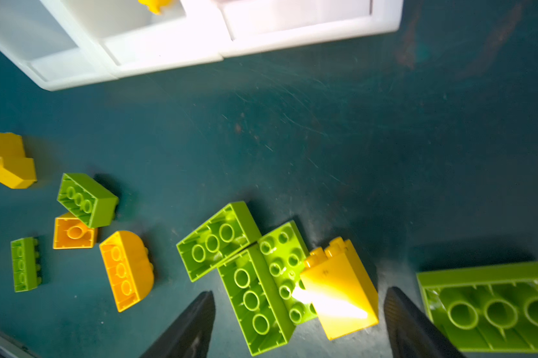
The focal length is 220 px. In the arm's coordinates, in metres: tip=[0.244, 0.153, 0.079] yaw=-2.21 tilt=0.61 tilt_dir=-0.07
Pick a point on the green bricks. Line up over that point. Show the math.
Green bricks: pixel (255, 294)
Where the gripper would land: (311, 270)
Gap right in the picture ≈ -0.044 m
Gap up in the picture ≈ -0.025 m
Picture right, in the arm's axes = (cos(yaw), sin(yaw)) = (cos(-2.21), sin(-2.21)) = (-0.597, -0.803)
Picture up, in the arm's axes = (-sin(yaw), cos(yaw)) = (0.803, -0.597)
Move = gap right · picture right + gap up · picture up = -0.044 · (-0.597, -0.803) + (-0.025) · (0.803, -0.597) = (0.006, 0.050) m
Target = tip + move = (0.244, 0.153) + (0.006, 0.050) = (0.250, 0.203) m
Distance to move = √(0.006² + 0.050²) = 0.050 m
Lined up before moving (within 0.02 m)? 0.050 ≥ 0.02, so no
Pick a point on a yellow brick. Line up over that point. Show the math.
Yellow brick: pixel (340, 291)
Where the gripper would land: (311, 270)
Gap right in the picture ≈ 0.017 m
Gap up in the picture ≈ -0.009 m
Picture right, in the arm's axes = (cos(yaw), sin(yaw)) = (cos(-2.21), sin(-2.21)) = (-0.597, -0.803)
Picture up, in the arm's axes = (-sin(yaw), cos(yaw)) = (0.803, -0.597)
Move = gap right · picture right + gap up · picture up = 0.017 · (-0.597, -0.803) + (-0.009) · (0.803, -0.597) = (-0.017, -0.008) m
Target = tip + move = (0.244, 0.153) + (-0.017, -0.008) = (0.227, 0.145) m
Distance to move = √((-0.017)² + (-0.008)²) = 0.019 m
Lined up before moving (within 0.02 m)? 0.019 < 0.02, so yes
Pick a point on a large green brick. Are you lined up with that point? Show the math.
Large green brick: pixel (506, 307)
Where the gripper would land: (311, 270)
Gap right in the picture ≈ 0.098 m
Gap up in the picture ≈ -0.011 m
Picture right, in the arm's axes = (cos(yaw), sin(yaw)) = (cos(-2.21), sin(-2.21)) = (-0.597, -0.803)
Picture up, in the arm's axes = (-sin(yaw), cos(yaw)) = (0.803, -0.597)
Move = gap right · picture right + gap up · picture up = 0.098 · (-0.597, -0.803) + (-0.011) · (0.803, -0.597) = (-0.067, -0.072) m
Target = tip + move = (0.244, 0.153) + (-0.067, -0.072) = (0.177, 0.081) m
Distance to move = √((-0.067)² + (-0.072)²) = 0.098 m
Lined up (within 0.02 m)? 0.098 ≥ 0.02, so no
